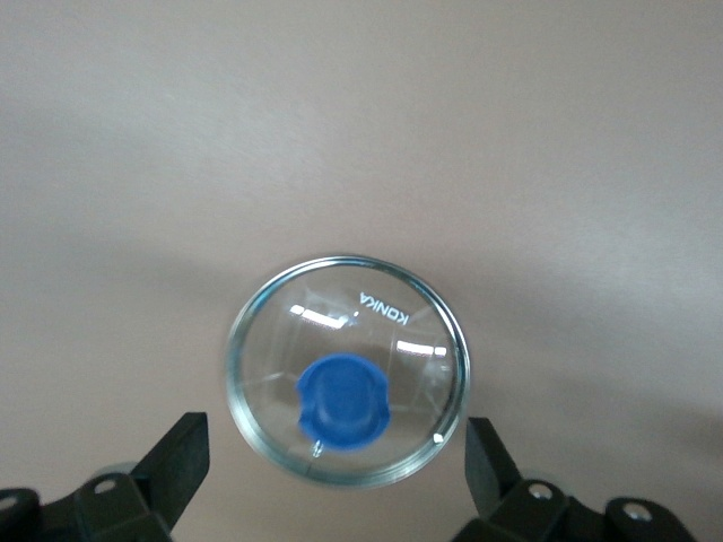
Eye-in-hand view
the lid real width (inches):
6.7
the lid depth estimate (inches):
10.1
